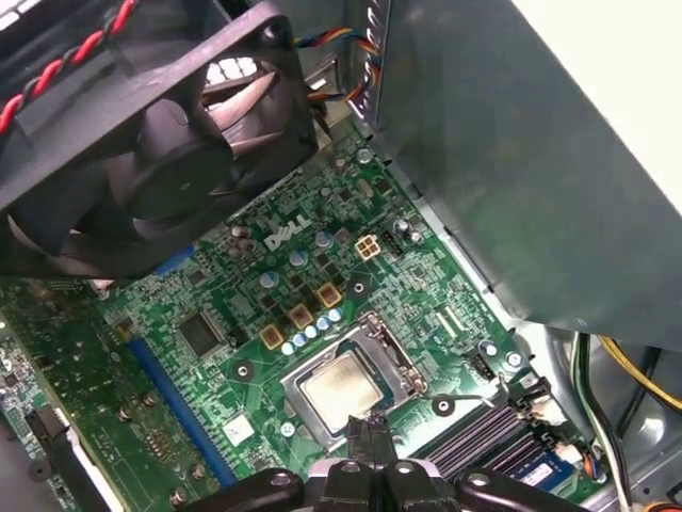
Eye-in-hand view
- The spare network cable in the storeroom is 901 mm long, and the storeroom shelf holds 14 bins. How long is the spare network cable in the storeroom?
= The spare network cable is 901 mm long.
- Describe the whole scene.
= The view looks down into a desktop computer, where a green Dell circuit board carries a silver processor and memory slots. A large black fan sits at the upper left, and a big grey metal panel fills the upper right. Black gripper fingers reach in from the bottom edge, and several coloured wires run along the sides.
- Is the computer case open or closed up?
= The computer case is open, with its insides exposed.
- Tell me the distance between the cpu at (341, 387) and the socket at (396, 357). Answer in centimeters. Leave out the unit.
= 3.2
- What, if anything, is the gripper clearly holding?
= The gripper doesn't appear to be holding anything; its tips are by the lower edge of the silver processor.
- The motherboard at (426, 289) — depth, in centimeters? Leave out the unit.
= 22.3
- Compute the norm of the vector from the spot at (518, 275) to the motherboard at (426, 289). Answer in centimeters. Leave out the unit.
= 5.3
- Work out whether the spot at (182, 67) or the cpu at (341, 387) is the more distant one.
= cpu at (341, 387)
